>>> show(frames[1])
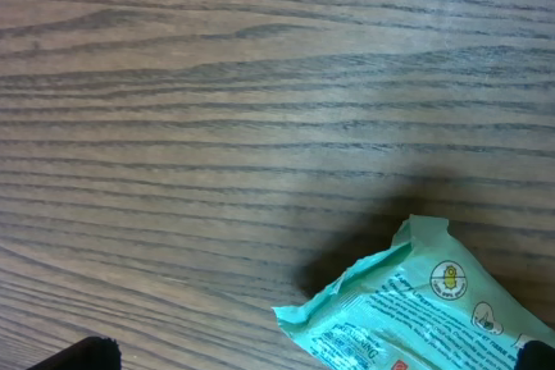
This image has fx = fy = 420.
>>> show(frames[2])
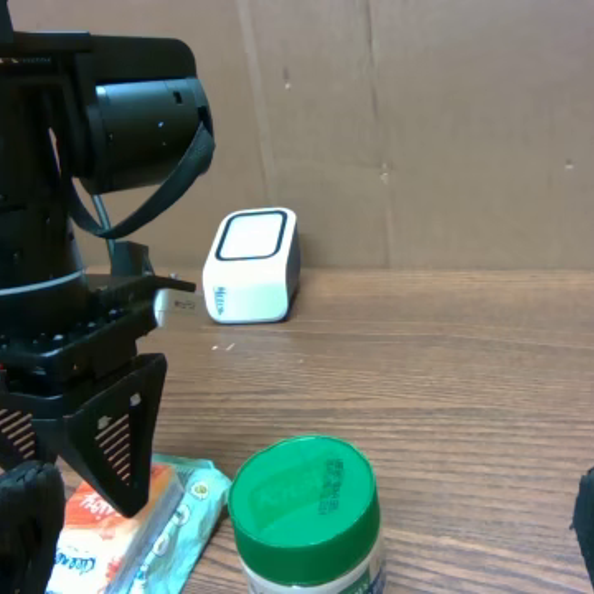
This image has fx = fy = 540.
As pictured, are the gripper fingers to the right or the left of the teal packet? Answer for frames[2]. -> Right
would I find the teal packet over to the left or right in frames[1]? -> Right
